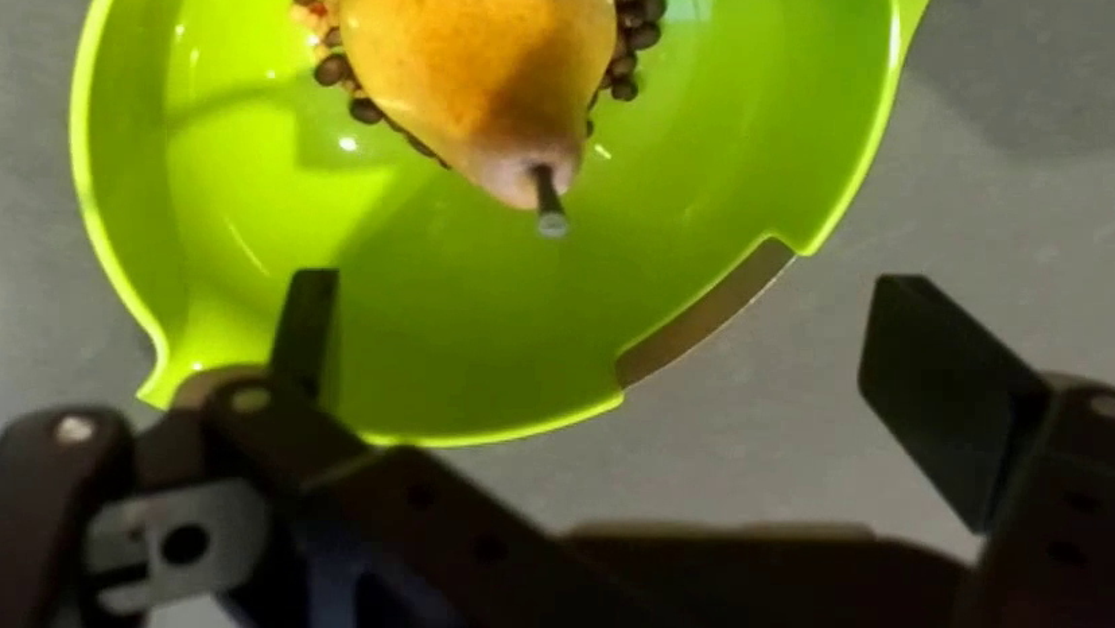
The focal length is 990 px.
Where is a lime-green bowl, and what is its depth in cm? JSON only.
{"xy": [243, 189], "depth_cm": 28.4}
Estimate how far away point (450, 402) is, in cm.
28.0
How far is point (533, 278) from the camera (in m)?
0.304
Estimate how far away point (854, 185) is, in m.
0.246
